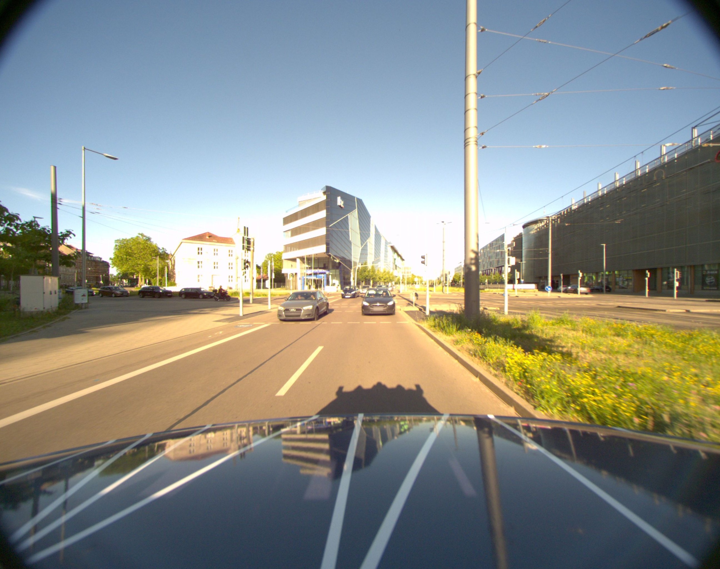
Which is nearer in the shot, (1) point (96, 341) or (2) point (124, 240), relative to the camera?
(1) point (96, 341)

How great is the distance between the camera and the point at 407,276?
5160 centimetres

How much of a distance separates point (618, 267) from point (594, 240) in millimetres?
10529

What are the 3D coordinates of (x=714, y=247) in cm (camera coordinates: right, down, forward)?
(4911, -559, 3519)

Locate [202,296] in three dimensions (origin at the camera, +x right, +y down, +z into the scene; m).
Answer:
(-20.10, 1.22, 32.07)

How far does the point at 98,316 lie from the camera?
43.0 feet

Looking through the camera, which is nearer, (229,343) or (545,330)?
(229,343)

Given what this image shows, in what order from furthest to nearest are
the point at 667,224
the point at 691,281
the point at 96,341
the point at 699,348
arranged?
the point at 667,224, the point at 691,281, the point at 96,341, the point at 699,348

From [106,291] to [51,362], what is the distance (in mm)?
42727

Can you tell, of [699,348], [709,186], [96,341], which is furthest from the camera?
[709,186]

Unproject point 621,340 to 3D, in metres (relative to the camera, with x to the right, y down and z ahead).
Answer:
(7.53, 1.53, 7.31)

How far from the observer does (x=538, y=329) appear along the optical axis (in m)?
7.41

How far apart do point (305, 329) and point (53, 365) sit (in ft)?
21.2

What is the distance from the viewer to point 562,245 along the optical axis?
7617cm

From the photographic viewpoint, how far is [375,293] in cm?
1538

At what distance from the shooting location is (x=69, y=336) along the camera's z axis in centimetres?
817

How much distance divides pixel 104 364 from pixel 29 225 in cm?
1445

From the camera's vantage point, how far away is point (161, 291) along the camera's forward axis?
112ft

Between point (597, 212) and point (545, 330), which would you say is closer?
point (545, 330)

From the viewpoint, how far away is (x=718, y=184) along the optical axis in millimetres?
34270

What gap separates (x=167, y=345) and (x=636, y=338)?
14007 mm

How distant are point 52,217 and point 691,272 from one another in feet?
240

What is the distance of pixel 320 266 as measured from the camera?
211 ft
